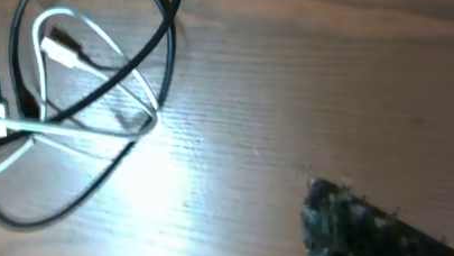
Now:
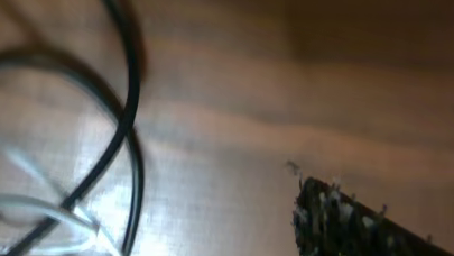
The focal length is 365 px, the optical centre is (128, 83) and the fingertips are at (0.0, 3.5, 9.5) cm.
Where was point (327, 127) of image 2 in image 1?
out of view
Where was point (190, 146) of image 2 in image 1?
[210, 15]
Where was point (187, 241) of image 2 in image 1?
[206, 88]
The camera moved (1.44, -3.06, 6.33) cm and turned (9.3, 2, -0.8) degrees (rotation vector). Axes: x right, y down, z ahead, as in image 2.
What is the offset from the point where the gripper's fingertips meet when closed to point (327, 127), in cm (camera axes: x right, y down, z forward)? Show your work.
Match in image 1: out of view, so can't triangulate
Depth ≈ 14.4 cm
Right of the camera = (x - centre x) × depth / focal length = (327 - 128) × 14.4 / 365 = 7.9 cm
Down from the camera = (y - centre y) × depth / focal length = (127 - 83) × 14.4 / 365 = 1.7 cm
From the fingertips = (right, down, depth) - fingertips = (7.9, 1.7, 14.4) - (0.0, 3.5, 9.5) = (7.9, -1.8, 4.9) cm
Between the fingers? no
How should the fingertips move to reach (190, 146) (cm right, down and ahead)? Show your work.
Match in image 1: (210, 15)
Lens distortion: small
Without the rotation = (210, 15) rotated by (-9.3, -2, 0.8) degrees = (196, 76)
Shift in y = 76 - 146 = -70 px
Pixels from centre = 76 - 83 = -7 px
Depth = (focal length × move down - pixels from centre × move ahead) / shift = (365 × (-3.06) - (-7) × 6.33) / (-70) = (-1116.9 - (-44.31)) / (-70) = -1072.59 / (-70) = 15.3 cm
Right of the camera = (x - centre x) × depth / focal length = (190 - 128) × 15.3 / 365 = 2.6 cm
Down from the camera = (y - centre y) × depth / focal length = (146 - 83) × 15.3 / 365 = 2.6 cm
From the fingertips = (right, down, depth) - fingertips = (2.6, 2.6, 15.3) - (0.0, 3.5, 9.5) = (2.6, -0.9, 5.8) cm
Between the fingers? no
